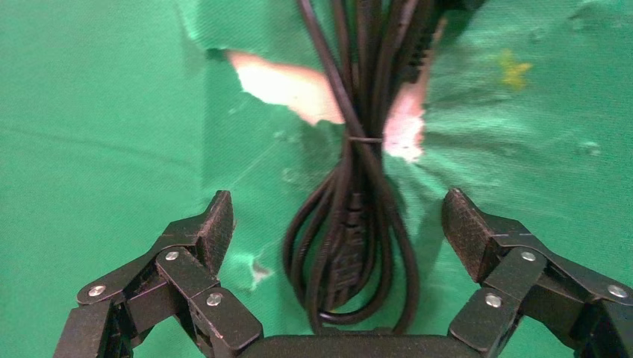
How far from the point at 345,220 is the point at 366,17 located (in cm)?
8.7

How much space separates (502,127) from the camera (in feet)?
0.468

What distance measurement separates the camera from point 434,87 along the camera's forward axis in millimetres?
148

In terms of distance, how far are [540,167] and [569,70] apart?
0.140ft

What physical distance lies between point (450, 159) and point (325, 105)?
0.213 ft

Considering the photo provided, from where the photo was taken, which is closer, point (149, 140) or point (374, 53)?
point (374, 53)

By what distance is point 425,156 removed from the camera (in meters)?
0.153

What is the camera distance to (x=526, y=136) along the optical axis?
0.142 m

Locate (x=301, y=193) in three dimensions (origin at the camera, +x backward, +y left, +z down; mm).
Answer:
(-168, 8, 5)

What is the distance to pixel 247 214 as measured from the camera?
0.576 feet

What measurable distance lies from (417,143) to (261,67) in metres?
0.085

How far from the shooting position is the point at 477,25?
14.0 cm

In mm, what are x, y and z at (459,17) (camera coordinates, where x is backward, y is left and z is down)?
(-140, -62, -72)

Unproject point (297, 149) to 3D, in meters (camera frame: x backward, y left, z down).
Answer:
(-0.163, 0.010, -0.017)

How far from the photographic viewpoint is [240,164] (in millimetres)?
174

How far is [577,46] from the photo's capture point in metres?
0.134

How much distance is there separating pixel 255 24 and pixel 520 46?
0.119 metres

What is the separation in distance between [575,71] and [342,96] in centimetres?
9.9

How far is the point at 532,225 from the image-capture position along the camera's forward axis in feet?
0.504
